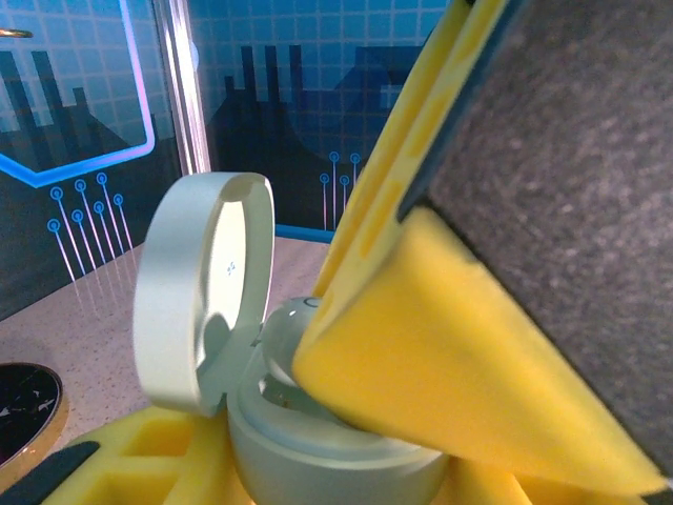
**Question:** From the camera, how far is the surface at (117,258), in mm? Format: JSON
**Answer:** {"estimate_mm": 643}

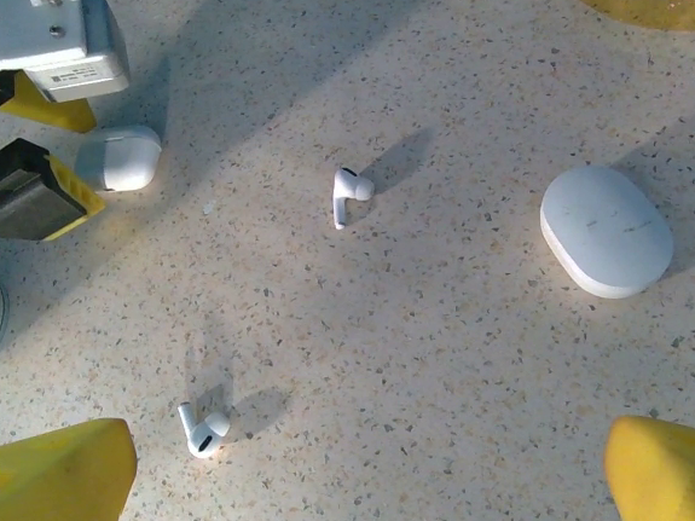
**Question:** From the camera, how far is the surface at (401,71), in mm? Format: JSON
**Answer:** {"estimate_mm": 285}

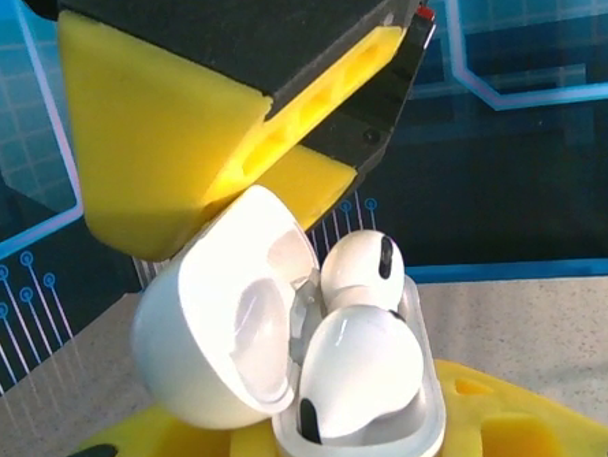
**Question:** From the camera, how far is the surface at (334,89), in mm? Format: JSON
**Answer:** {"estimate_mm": 89}

